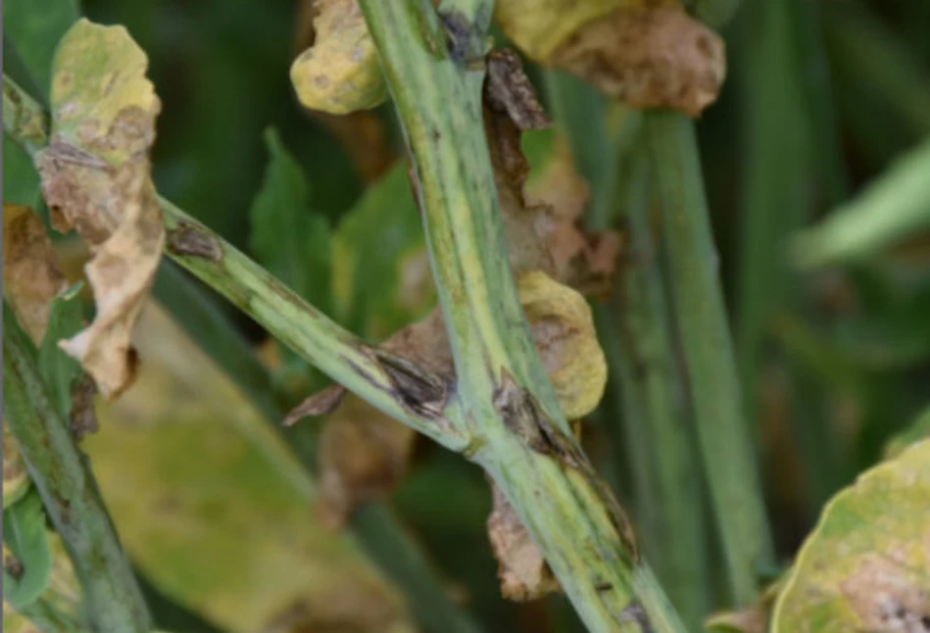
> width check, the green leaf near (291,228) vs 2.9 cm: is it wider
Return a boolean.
false
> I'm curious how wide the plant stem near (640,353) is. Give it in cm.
1.3
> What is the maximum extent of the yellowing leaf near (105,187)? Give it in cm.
5.1
